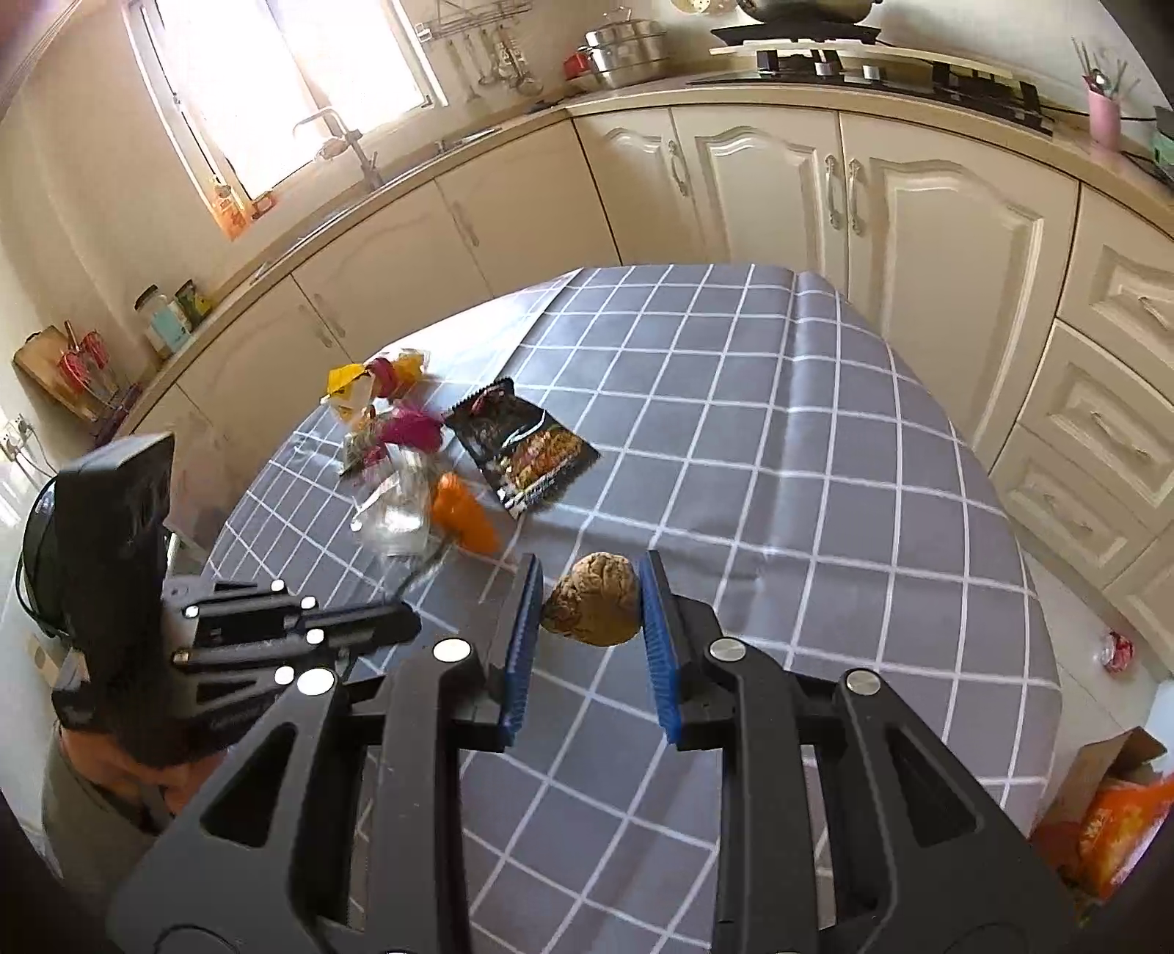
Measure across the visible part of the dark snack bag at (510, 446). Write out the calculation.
Actual size ≈ 4.9 cm
Edge pixels: (483, 473), (547, 412)
Size in pixels = √((547 − 483)² + (473 − 412)²) = 88 px
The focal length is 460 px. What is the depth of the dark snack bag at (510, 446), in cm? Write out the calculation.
Depth = focal length × actual size / size in pixels = 460 × 4.9 / 88 = 25.6 cm
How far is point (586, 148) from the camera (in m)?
1.10
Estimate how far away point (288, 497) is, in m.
0.32
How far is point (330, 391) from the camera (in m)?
0.30
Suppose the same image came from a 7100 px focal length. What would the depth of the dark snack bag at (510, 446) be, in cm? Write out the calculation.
Depth = focal length × actual size / size in pixels = 7100 × 4.9 / 88 = 395.3 cm
